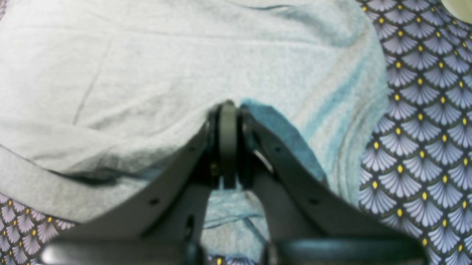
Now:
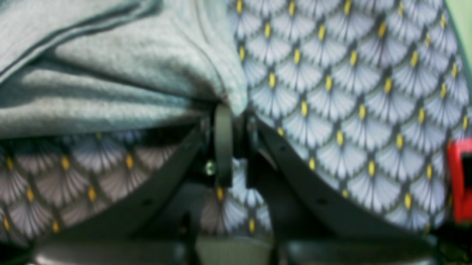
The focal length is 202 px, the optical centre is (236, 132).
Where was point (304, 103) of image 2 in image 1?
out of view
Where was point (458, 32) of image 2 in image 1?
out of view
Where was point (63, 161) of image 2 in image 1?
out of view
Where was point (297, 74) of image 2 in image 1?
out of view
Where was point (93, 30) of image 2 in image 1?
out of view
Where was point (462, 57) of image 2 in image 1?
out of view
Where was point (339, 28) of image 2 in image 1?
out of view
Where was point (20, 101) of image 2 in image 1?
out of view
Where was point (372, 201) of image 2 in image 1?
out of view
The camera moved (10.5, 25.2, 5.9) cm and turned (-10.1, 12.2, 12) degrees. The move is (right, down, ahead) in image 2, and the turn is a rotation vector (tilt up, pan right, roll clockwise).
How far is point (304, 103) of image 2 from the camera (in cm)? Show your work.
Same point in image 1: out of view, so can't triangulate
Depth ≈ 13.8 cm
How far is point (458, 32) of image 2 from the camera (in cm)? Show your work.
Same point in image 1: out of view, so can't triangulate
Depth ≈ 14.9 cm
